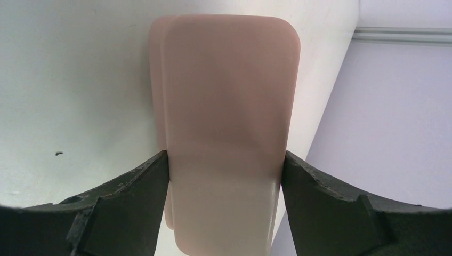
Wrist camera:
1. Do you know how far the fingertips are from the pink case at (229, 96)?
4.8 cm
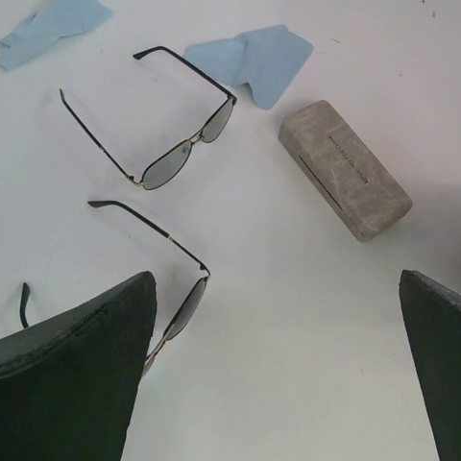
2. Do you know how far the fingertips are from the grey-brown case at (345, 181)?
29.7 cm
